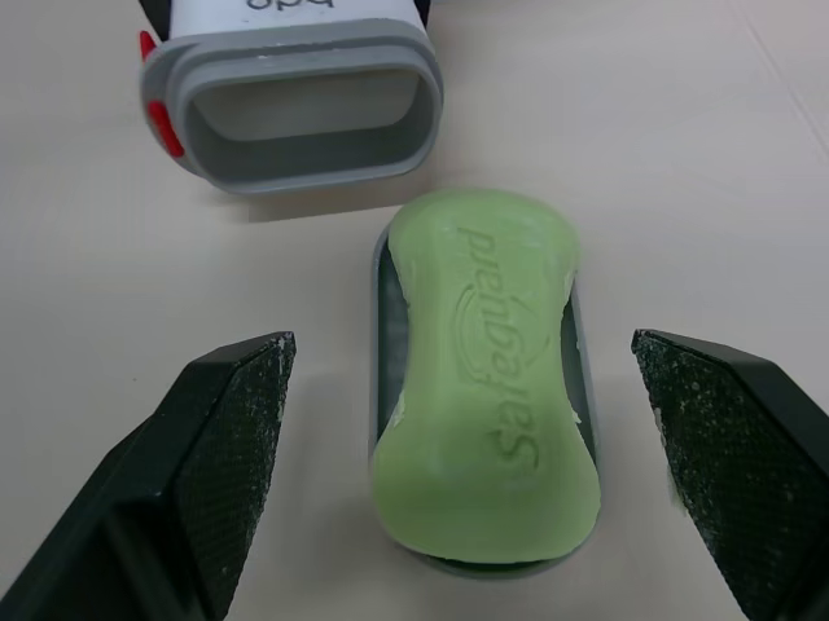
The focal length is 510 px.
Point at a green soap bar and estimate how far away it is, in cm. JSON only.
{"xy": [486, 409], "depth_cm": 9.8}
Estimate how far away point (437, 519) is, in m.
0.093
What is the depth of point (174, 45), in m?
0.105
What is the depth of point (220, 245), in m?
0.146
